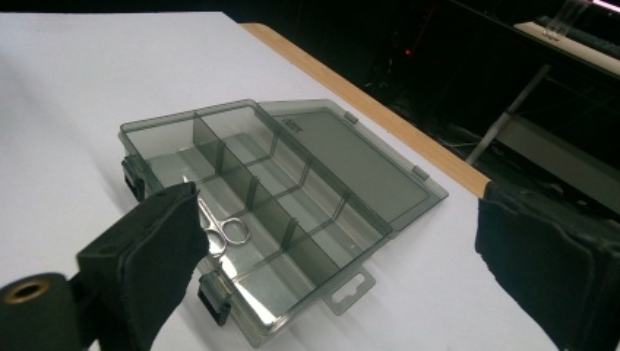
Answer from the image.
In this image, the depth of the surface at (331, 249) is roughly 27.0 centimetres.
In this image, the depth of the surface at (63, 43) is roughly 37.9 centimetres.
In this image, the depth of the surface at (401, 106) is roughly 200.4 centimetres.
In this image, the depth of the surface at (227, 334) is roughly 20.3 centimetres.
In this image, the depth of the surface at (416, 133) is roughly 49.9 centimetres.
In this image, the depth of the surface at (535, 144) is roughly 147.6 centimetres.
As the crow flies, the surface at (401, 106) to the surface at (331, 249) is 189.0 centimetres.
